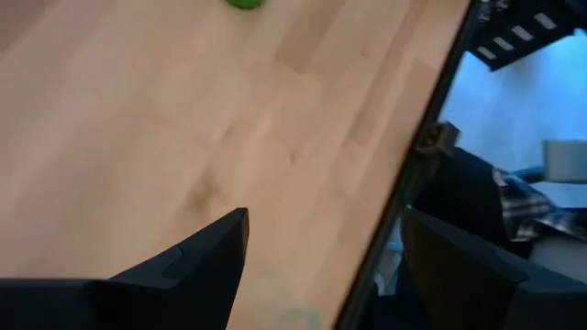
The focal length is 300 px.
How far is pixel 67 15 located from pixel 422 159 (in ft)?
1.547

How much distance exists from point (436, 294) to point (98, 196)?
0.347 m

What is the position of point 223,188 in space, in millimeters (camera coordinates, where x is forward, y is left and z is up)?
(359, 88, -25)

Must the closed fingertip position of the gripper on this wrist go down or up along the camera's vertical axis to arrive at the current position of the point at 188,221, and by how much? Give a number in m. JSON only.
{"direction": "down", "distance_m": 0.043}

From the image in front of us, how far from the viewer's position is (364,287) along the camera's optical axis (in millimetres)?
393

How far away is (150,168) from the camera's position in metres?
0.338

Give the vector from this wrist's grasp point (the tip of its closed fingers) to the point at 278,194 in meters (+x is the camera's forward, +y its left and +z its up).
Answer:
(0.268, 0.033, -0.015)

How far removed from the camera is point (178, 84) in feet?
1.172

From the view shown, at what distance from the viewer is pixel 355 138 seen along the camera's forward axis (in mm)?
418

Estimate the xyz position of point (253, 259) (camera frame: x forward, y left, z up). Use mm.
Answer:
(360, 52, -111)

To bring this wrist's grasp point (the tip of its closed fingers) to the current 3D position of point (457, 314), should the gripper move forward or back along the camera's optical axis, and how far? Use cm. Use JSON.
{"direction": "back", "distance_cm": 3.5}

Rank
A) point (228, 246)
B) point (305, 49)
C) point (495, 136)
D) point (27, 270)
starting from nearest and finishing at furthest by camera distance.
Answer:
1. point (228, 246)
2. point (27, 270)
3. point (305, 49)
4. point (495, 136)

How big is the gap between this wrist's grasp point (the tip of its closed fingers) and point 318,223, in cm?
28.5

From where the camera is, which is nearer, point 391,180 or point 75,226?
point 75,226

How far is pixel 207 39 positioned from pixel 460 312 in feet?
1.282

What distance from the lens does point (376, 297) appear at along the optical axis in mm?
400

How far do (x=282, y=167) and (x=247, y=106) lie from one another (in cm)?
9.0

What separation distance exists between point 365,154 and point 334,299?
199mm

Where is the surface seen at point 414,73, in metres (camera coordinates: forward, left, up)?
(0.461, -0.184, 0.147)

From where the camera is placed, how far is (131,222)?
0.326m

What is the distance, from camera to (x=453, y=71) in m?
0.481

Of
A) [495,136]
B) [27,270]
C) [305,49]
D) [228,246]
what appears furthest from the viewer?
[495,136]

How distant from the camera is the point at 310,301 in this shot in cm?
37.4

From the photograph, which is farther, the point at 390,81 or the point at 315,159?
the point at 390,81

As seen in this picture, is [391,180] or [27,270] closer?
[27,270]

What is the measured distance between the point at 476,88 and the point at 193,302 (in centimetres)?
179.0

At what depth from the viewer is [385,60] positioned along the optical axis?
448 millimetres
